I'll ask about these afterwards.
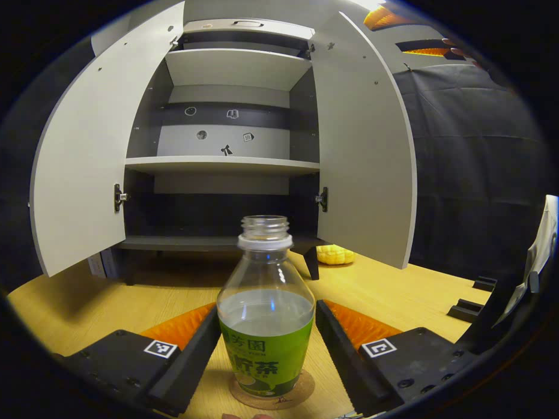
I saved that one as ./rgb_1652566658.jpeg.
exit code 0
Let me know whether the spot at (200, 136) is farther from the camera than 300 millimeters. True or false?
True
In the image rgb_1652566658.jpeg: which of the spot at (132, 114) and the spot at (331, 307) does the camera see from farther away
The spot at (132, 114)
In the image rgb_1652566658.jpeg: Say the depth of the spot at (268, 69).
521 millimeters
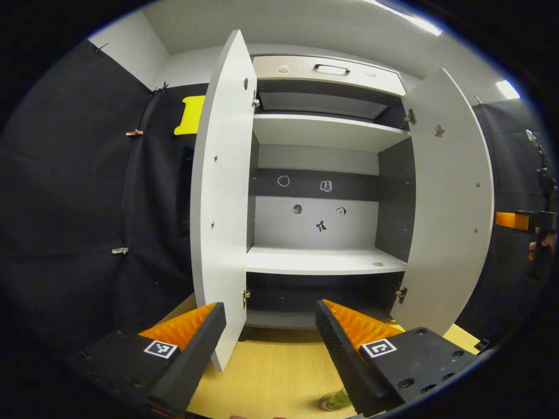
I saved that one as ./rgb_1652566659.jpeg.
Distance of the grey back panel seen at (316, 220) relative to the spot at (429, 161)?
481 millimeters
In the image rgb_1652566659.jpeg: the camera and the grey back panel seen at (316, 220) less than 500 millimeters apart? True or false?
False
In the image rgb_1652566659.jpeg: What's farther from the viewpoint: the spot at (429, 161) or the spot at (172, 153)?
The spot at (172, 153)
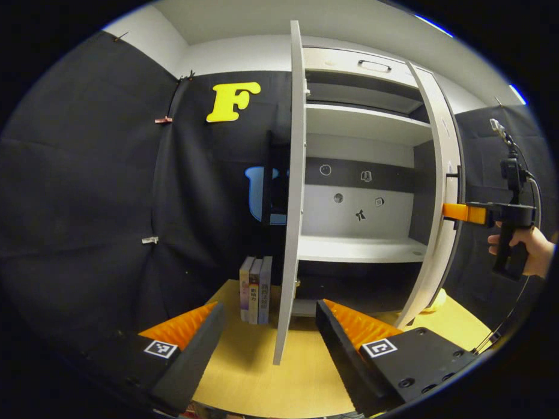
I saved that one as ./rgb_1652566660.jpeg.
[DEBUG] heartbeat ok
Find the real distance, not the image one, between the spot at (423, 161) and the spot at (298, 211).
697 millimeters
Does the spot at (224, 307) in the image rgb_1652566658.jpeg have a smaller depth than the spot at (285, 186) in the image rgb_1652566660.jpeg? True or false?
True
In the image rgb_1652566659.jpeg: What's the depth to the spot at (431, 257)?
351 millimeters
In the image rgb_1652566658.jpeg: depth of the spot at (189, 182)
583 millimeters
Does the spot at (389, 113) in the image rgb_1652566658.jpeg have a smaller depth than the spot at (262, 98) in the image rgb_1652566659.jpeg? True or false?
True
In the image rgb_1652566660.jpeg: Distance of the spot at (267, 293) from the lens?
579 millimeters
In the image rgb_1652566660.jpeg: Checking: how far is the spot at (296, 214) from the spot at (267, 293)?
481 millimeters
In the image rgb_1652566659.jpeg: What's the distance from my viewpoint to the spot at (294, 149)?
726 millimeters
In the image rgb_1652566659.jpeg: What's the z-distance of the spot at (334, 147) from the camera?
708 millimeters
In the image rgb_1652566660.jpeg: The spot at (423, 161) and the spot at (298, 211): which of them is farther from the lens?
The spot at (423, 161)
